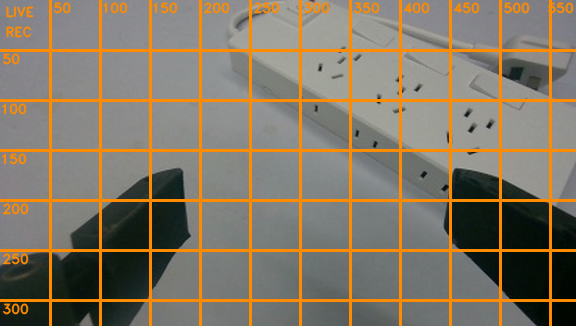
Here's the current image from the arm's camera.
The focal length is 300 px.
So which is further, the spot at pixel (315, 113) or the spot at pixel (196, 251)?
the spot at pixel (315, 113)
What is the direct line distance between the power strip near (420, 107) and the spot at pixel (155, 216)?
15.2 centimeters
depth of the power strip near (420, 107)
17.0 centimeters
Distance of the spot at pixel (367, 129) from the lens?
16.9 centimeters
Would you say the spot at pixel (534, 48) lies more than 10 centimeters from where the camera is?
yes
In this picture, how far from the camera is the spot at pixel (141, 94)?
21.8 centimeters
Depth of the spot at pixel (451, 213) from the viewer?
9.2 centimeters
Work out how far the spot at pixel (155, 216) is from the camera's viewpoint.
7.5 centimeters
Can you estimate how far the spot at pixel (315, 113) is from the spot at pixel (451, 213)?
11.5 centimeters
